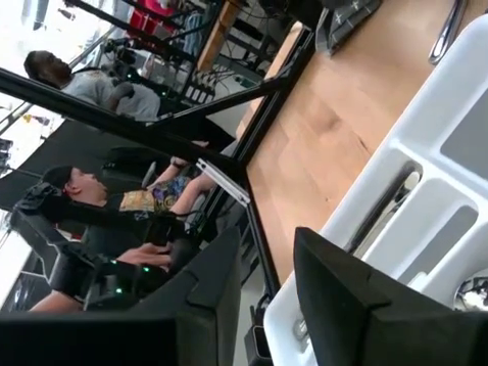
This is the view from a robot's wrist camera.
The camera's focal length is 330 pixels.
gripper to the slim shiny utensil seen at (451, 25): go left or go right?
right
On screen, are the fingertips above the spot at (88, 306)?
yes
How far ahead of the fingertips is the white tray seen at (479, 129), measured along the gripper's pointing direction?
19 centimetres
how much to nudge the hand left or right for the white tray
20 centimetres to the right
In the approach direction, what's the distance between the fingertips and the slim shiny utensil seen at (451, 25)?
30 centimetres
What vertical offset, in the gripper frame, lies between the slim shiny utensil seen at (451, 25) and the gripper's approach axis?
9 centimetres up
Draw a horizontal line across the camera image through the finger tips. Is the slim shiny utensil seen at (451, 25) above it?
yes
